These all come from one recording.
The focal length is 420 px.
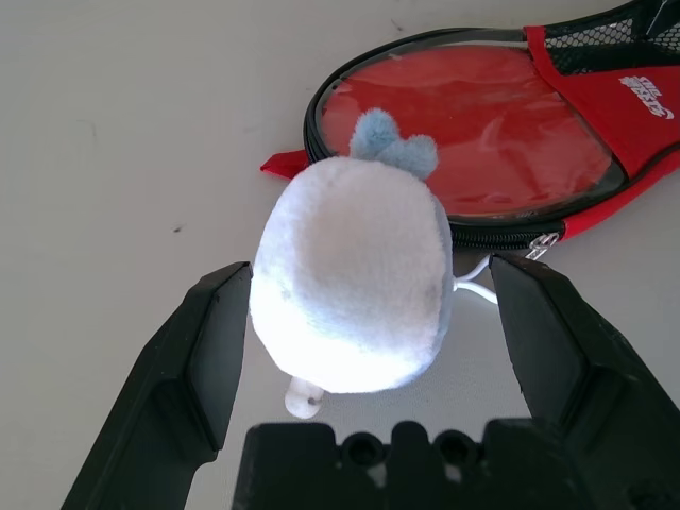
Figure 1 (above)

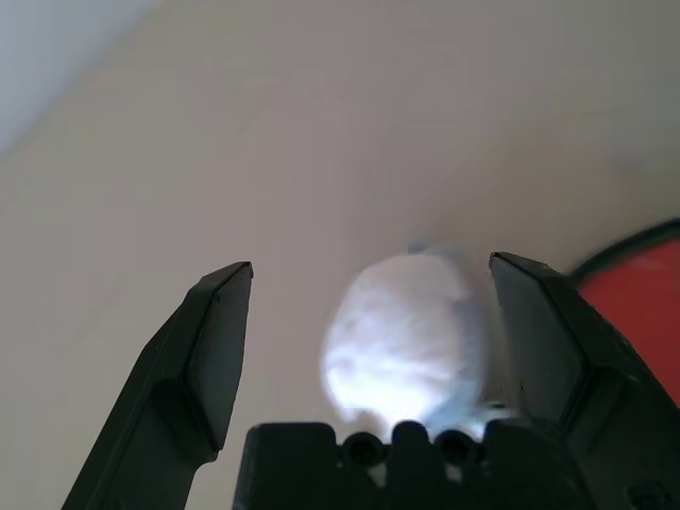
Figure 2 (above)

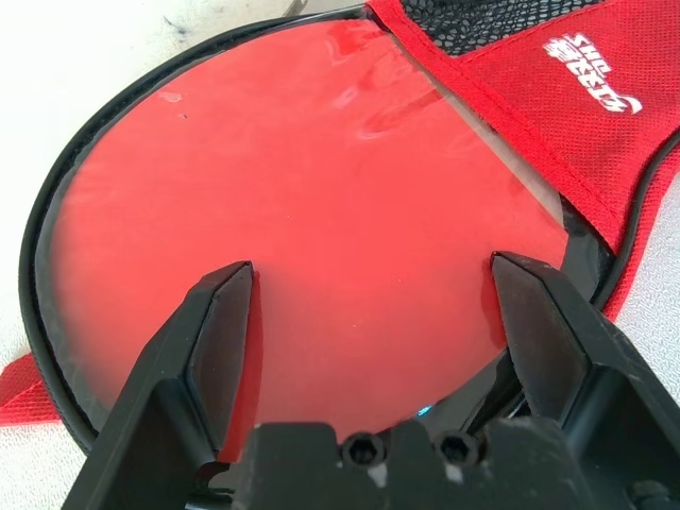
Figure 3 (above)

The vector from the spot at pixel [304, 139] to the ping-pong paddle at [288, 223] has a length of 35 millimetres.
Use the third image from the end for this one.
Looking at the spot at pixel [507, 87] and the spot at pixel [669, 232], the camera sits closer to the spot at pixel [669, 232].
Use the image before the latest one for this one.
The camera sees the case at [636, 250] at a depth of 203 millimetres.
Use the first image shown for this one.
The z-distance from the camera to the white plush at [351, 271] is 127 millimetres.
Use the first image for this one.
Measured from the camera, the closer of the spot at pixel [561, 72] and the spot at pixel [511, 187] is the spot at pixel [511, 187].
